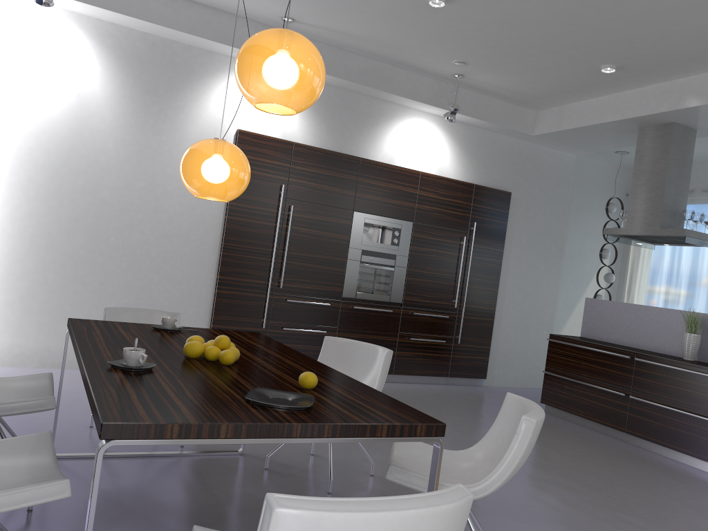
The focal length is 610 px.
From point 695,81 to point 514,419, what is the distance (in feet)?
15.1

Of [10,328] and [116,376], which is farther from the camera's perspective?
[10,328]

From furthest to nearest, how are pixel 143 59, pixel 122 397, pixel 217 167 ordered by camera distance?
pixel 143 59
pixel 217 167
pixel 122 397

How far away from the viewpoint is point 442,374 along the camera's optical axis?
24.5ft

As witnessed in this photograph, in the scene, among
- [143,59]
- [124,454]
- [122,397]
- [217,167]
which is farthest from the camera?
[143,59]

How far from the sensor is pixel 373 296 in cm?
697

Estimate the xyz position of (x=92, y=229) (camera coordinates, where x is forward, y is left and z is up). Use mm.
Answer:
(5642, 2402, 334)

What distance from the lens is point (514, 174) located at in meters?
7.88

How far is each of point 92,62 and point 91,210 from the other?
134cm

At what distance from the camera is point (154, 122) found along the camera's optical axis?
5834 millimetres

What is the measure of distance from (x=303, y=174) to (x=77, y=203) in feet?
7.26

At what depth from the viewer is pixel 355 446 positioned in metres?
4.43

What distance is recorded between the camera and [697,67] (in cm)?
556

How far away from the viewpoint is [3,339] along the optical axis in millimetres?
5365

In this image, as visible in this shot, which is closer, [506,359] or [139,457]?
[139,457]

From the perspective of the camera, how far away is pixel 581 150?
26.3 feet

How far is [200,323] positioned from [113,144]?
74.9 inches

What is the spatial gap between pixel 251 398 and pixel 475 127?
6.20 metres

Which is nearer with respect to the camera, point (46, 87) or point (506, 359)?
point (46, 87)

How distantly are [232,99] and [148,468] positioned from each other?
3.90 metres

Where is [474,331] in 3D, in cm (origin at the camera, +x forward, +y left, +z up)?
(766, -151, -83)

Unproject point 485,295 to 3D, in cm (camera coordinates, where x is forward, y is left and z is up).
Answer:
(771, -166, -38)

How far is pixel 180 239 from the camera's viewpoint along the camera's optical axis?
237 inches
